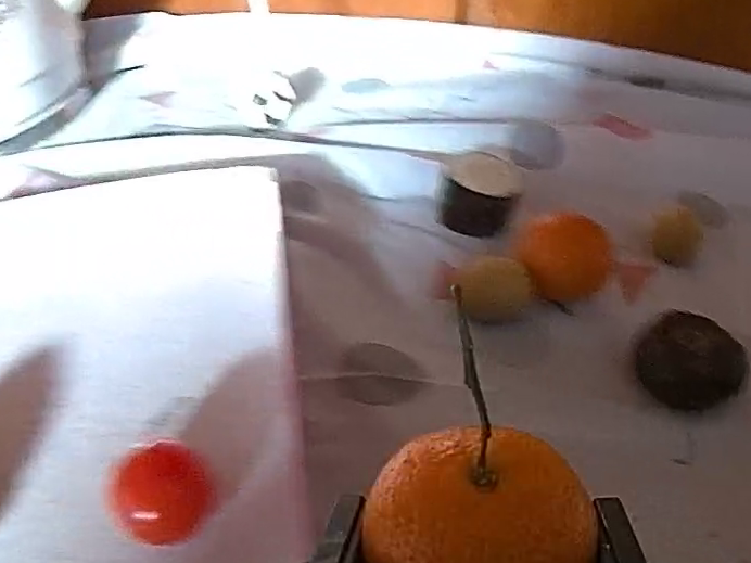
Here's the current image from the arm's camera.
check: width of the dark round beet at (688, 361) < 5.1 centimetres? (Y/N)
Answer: Y.
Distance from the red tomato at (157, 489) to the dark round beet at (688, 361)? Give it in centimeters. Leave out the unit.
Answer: 17.8
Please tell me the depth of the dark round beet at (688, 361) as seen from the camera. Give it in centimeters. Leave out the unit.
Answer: 23.1
